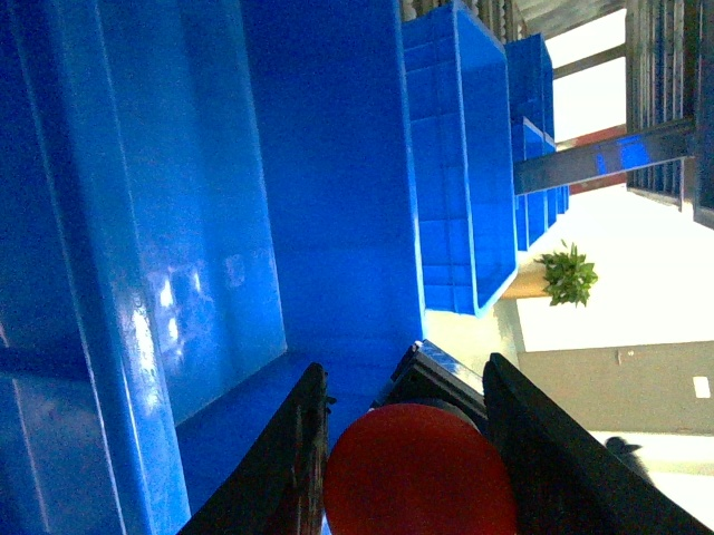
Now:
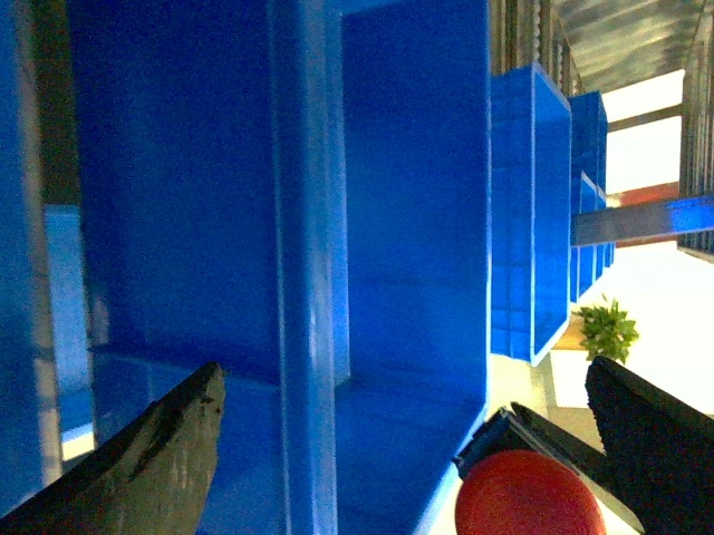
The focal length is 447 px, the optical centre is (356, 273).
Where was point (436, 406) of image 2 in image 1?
[372, 371]
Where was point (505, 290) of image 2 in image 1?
[445, 245]
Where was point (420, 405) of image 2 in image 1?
[355, 371]
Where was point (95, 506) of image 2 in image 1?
on the gripper
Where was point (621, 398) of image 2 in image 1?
on the gripper
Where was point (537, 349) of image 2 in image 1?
[482, 302]
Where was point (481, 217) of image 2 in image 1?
[403, 172]
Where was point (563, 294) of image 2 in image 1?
[511, 244]
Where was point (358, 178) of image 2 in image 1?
[273, 141]
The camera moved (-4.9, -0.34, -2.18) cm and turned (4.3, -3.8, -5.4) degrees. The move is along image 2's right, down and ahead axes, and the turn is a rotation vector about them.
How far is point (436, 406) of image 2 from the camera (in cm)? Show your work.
Same point in image 1: (372, 371)
Lens distortion: small
With the camera's turn undone = (372, 371) rotated by (-4.3, 3.8, 5.4) degrees = (391, 410)
Shift in x = 391 − 436 = -45 px
Pixels from centre = 391 − 356 = 35 px
Depth = (focal length × move right − pixels from centre × move ahead) / shift = (447 × (-4.9) − 35 × (-2.18)) / (-45) = (-2190.3 − (-76.3)) / (-45) = -2114 / (-45) = 47.0 cm
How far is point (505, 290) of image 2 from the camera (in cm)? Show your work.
Same point in image 1: (445, 245)
Lens distortion: small
With the camera's turn undone = (445, 245) rotated by (-4.3, 3.8, 5.4) degrees = (477, 288)
Shift in x = 477 − 505 = -28 px
Pixels from centre = 477 − 356 = 121 px
Depth = (focal length × move right − pixels from centre × move ahead) / shift = (447 × (-4.9) − 121 × (-2.18)) / (-28) = (-2190.3 − (-263.78)) / (-28) = -1926.52 / (-28) = 68.8 cm
